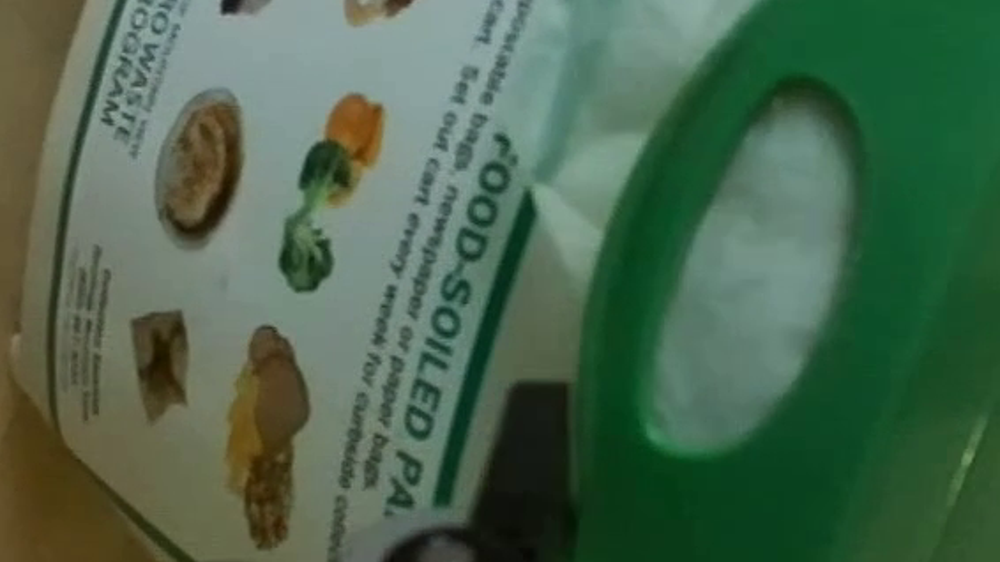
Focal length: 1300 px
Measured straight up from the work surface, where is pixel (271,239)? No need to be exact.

Measured up from the work surface, pixel (271,239) is at 4 inches.

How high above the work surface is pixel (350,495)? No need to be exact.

Pixel (350,495) is 5 inches above the work surface.

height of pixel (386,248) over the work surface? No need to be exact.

Measured up from the work surface, pixel (386,248) is at 5 inches.

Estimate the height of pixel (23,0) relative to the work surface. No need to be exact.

Measured up from the work surface, pixel (23,0) is at 0 inches.

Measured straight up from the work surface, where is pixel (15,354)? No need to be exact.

Measured up from the work surface, pixel (15,354) is at 0 inches.

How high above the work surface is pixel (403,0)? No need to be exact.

Relative to the work surface, the height of pixel (403,0) is 4 inches.

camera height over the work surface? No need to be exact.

The lens's height over the work surface is 10 inches.

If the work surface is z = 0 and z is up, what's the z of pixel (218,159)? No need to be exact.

Measured up from the work surface, pixel (218,159) is at 3 inches.

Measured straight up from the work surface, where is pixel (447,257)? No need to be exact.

Measured up from the work surface, pixel (447,257) is at 5 inches.

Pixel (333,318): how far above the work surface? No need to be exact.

Measured up from the work surface, pixel (333,318) is at 4 inches.

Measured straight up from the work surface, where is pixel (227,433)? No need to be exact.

Pixel (227,433) is 4 inches above the work surface.

